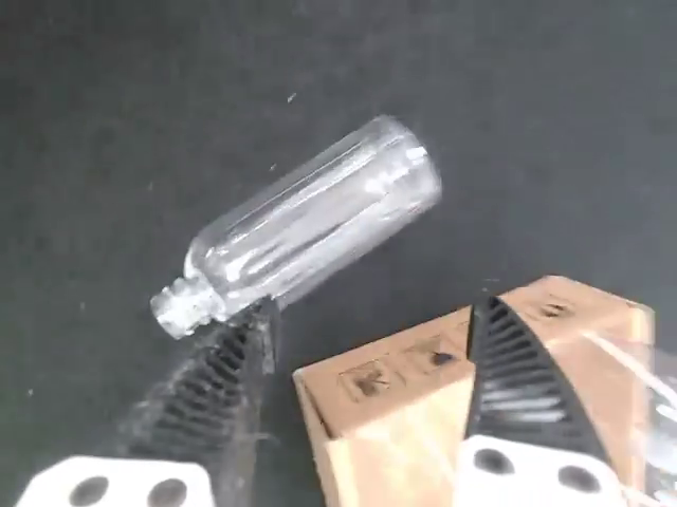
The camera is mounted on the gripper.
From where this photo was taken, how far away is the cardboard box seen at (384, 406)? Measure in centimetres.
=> Its depth is about 17.8 centimetres.
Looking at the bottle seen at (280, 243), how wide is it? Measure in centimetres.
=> Maybe 4.6 centimetres.
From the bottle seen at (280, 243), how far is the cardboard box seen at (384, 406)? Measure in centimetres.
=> Estimated: 7.4 centimetres.
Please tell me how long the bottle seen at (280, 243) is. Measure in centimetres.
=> Roughly 13.1 centimetres.
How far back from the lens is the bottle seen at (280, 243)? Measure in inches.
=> 7.6 inches from the camera.
